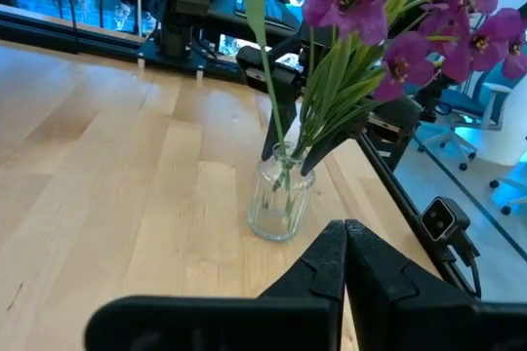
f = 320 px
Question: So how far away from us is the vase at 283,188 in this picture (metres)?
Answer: 0.30

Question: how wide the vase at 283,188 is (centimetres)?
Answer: 6

